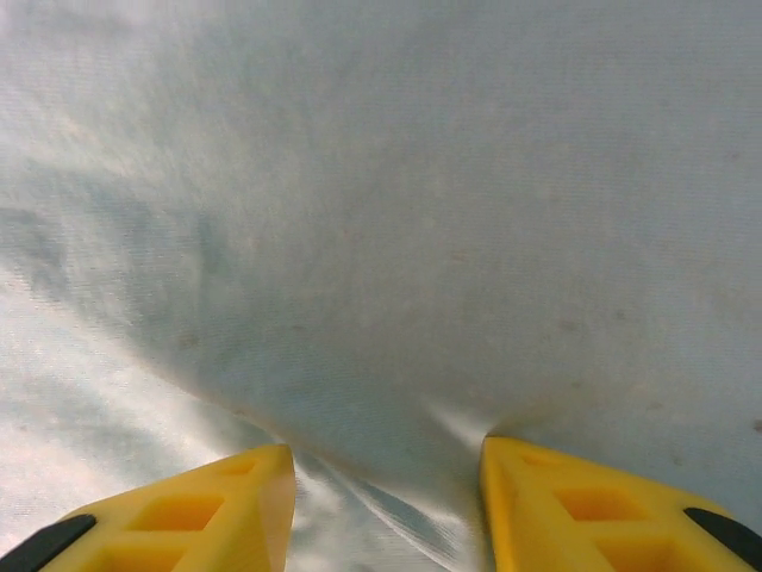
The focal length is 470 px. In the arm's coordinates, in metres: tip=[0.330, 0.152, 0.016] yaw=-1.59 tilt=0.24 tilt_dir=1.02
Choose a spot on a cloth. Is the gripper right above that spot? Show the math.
Cloth: at (398, 231)
Where the gripper would land: (391, 450)
Gap right in the picture ≈ 0.002 m
Gap up in the picture ≈ 0.046 m
Picture right, in the arm's axes = (cos(yaw), sin(yaw)) = (cos(-1.59), sin(-1.59)) = (-0.019, -1.000)
Picture up, in the arm's axes = (-sin(yaw), cos(yaw)) = (1.000, -0.019)
Move = gap right × picture right + gap up × picture up = 0.002 × (-0.019, -1.000) + 0.046 × (1.000, -0.019) = (0.046, -0.003) m
Target = tip + move = (0.330, 0.152) + (0.046, -0.003) = (0.376, 0.149) m
Distance to move = √(0.046² + (-0.003)²) = 0.046 m
Lined up (within 0.02 m)? 0.046 ≥ 0.02, so no
